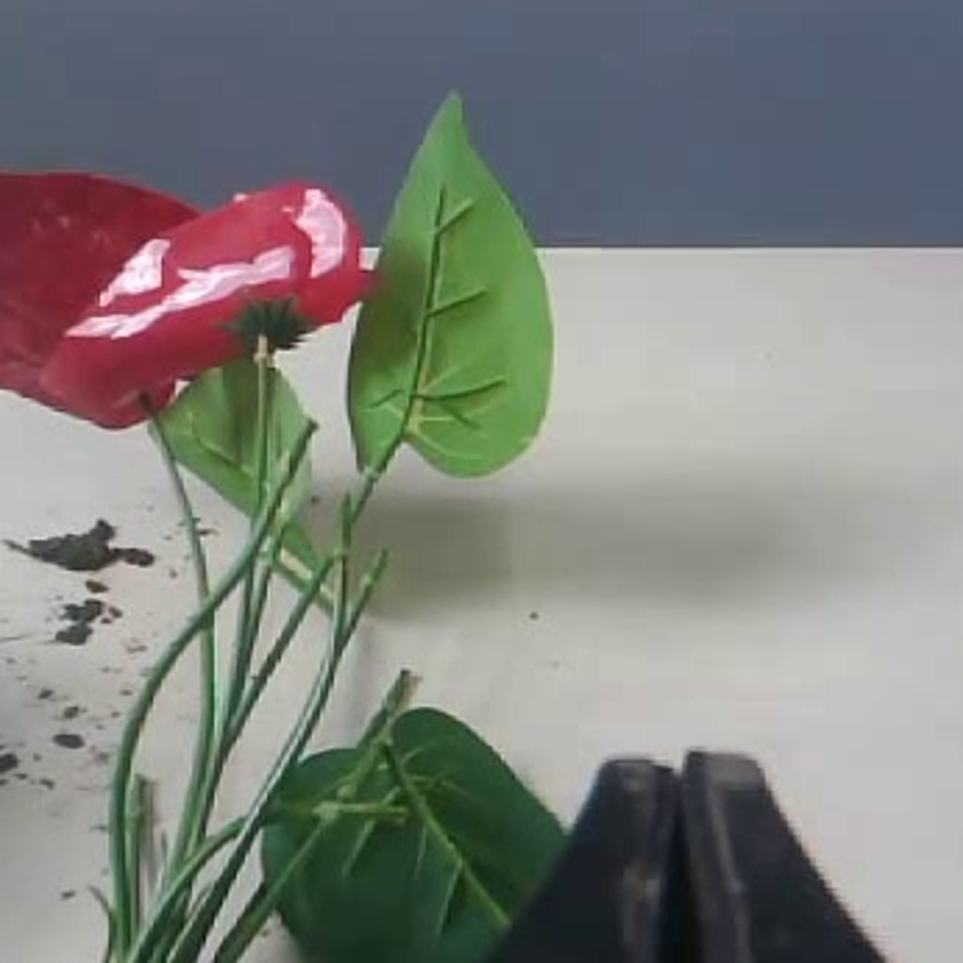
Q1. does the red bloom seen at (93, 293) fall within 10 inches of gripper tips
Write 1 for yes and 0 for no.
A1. 0

